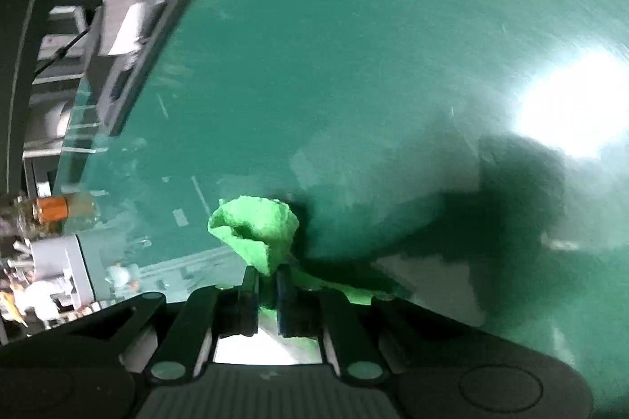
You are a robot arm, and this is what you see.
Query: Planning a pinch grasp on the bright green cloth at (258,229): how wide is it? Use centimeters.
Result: 2.7 cm
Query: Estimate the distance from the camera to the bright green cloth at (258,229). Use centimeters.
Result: 14.5 cm
